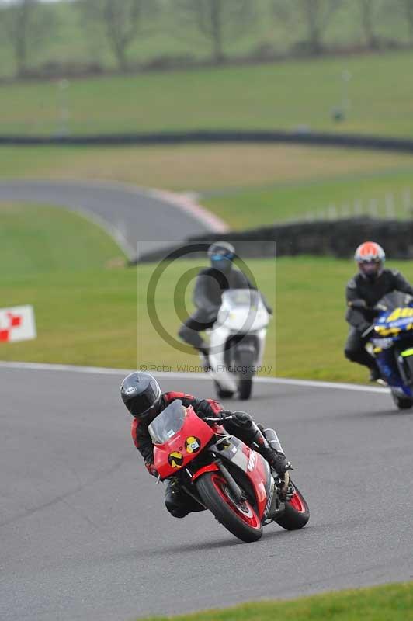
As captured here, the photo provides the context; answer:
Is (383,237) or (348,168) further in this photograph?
(348,168)

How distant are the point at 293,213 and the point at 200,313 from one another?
39.0 m

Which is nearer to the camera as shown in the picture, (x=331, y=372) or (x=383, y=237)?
(x=331, y=372)

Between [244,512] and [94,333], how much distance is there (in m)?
16.7

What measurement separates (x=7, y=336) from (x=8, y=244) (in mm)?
28828

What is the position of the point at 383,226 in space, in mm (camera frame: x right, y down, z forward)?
(4245, -2025, 27078)

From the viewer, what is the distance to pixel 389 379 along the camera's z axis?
11.9 metres

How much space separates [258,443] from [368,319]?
4879mm

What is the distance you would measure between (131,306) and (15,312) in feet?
20.6

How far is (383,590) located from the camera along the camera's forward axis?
547 centimetres

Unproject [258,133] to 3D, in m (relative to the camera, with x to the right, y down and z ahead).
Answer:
(3.37, -11.57, 73.50)

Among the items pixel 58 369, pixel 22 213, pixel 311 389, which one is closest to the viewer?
pixel 311 389

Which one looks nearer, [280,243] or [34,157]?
[280,243]

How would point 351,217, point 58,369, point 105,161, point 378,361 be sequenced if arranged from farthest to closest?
point 105,161 → point 351,217 → point 58,369 → point 378,361

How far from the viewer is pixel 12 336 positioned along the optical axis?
20.9 meters

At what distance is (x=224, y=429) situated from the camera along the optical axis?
24.8 feet

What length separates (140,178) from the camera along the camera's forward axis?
68125 millimetres

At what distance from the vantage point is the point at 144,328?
2442 cm

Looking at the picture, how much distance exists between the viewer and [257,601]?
5594 mm

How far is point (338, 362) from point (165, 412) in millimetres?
10234

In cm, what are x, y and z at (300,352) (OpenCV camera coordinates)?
(160, 70, 1909)

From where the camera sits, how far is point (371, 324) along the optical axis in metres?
11.9

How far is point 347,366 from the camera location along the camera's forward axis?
1672 centimetres
